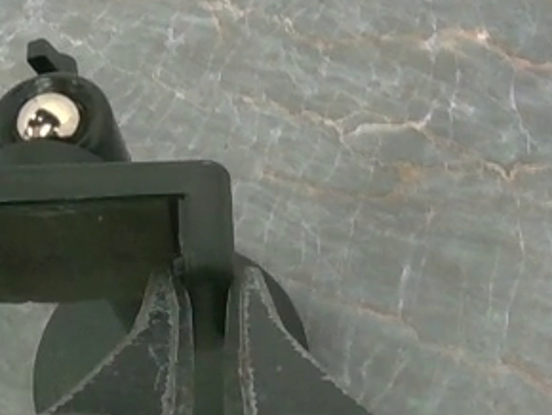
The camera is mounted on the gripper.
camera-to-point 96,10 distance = 40.5 cm
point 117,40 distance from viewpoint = 39.5 cm
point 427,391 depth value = 30.6 cm
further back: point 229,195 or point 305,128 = point 305,128
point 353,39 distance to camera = 39.1 cm
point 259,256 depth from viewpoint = 33.5 cm
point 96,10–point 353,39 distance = 14.2 cm
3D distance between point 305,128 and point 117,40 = 11.6 cm
